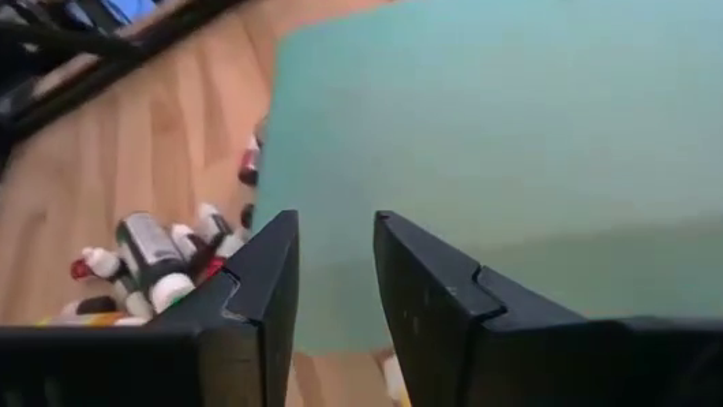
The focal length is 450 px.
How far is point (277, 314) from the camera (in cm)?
6.8
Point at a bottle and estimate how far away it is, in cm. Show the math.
Position in the image: (152, 257)
Edge pixels: (132, 272), (174, 244)
Span in pixels = √((174 − 132)² + (272 − 244)²) = 50 px
True span ≈ 3.7 cm
Depth = focal length × true span ÷ span in pixels = 450 × 3.7 ÷ 50 = 33.3 cm
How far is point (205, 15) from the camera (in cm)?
60.5
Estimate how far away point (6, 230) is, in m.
0.492
